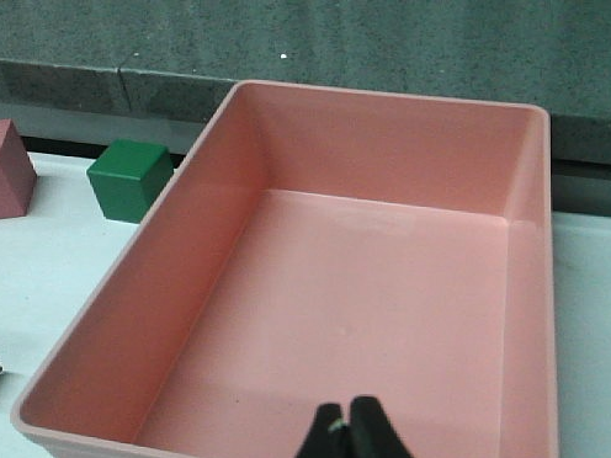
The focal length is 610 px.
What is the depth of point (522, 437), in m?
0.314
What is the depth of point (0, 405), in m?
0.392
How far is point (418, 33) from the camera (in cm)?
55.5
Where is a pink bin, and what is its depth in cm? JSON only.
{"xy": [343, 245], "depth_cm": 49.2}
